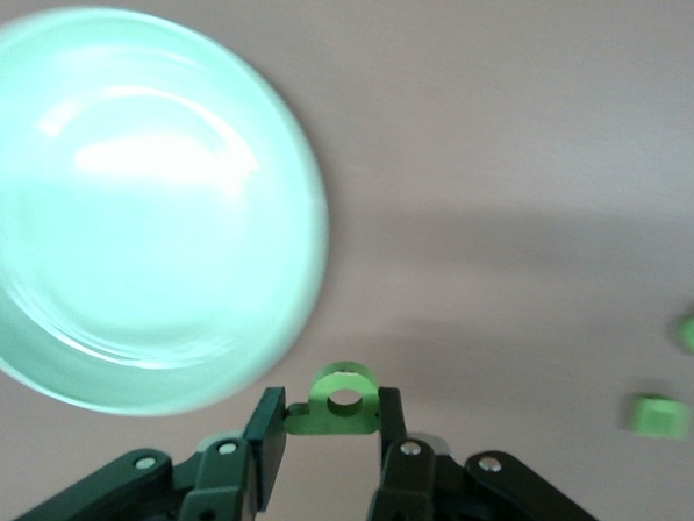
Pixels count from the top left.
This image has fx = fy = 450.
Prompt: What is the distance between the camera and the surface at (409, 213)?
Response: 24.6 centimeters

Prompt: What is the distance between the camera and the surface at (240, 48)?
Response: 23.5 centimeters

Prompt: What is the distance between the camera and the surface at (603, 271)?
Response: 24.9 centimeters

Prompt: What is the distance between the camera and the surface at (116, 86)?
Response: 23.4 centimeters

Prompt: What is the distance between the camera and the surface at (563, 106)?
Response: 23.5 centimeters

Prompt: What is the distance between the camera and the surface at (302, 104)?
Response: 23.8 centimeters

